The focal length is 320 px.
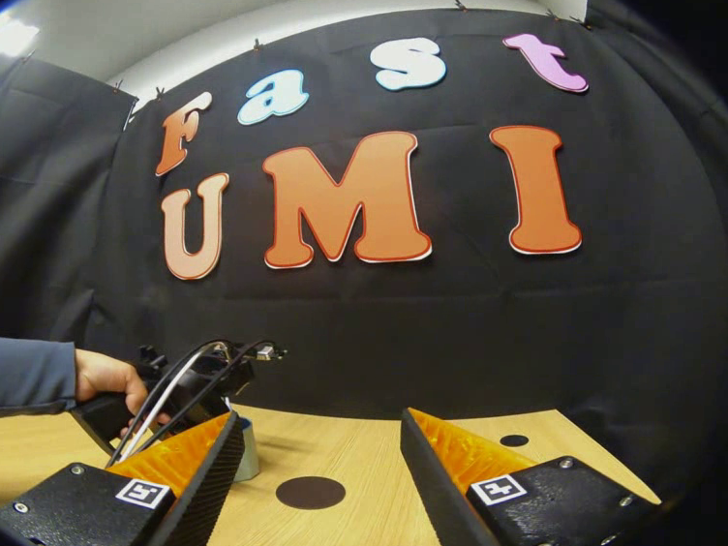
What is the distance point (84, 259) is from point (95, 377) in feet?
2.94

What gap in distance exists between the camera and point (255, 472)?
15.16 inches

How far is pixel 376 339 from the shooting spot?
611 mm

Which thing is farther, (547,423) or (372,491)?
(547,423)

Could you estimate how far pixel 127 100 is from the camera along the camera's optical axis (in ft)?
2.68

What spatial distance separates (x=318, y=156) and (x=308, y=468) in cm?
70.1

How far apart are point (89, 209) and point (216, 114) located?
0.60m

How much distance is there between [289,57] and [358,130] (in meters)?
0.43

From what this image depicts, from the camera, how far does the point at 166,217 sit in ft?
2.59

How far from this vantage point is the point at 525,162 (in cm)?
50.5

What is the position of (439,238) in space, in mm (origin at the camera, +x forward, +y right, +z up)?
(561, 142, 72)

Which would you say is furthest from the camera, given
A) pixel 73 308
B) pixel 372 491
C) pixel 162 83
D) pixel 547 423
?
pixel 162 83

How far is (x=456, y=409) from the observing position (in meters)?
0.57

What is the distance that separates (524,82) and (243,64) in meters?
0.84

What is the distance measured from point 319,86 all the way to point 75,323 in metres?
1.13

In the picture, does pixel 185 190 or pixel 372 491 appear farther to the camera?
pixel 185 190

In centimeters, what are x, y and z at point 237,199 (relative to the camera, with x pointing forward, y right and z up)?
(70.1, -30.7, 20.9)

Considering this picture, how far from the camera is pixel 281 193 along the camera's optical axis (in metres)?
0.66

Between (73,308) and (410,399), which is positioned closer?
(410,399)

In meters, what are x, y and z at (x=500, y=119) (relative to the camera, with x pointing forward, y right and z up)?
(0.520, 0.293, 0.354)

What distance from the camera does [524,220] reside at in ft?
1.67

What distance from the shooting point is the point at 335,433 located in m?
0.57

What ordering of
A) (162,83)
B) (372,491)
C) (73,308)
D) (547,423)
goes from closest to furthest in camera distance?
(372,491)
(547,423)
(73,308)
(162,83)
